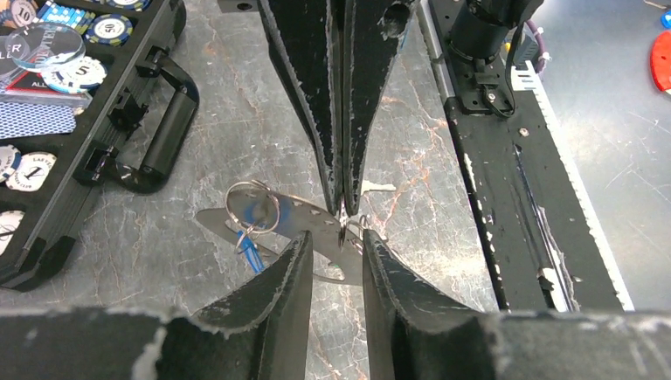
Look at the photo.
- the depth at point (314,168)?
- The camera is 0.387 metres from point (314,168).
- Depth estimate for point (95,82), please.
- Close to 0.344 metres.
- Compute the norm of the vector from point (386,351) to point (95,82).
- Estimated: 0.378 metres.
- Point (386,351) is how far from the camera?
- I'd estimate 0.072 metres.
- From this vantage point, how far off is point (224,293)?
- Maybe 0.325 metres.
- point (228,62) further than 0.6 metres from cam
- No.
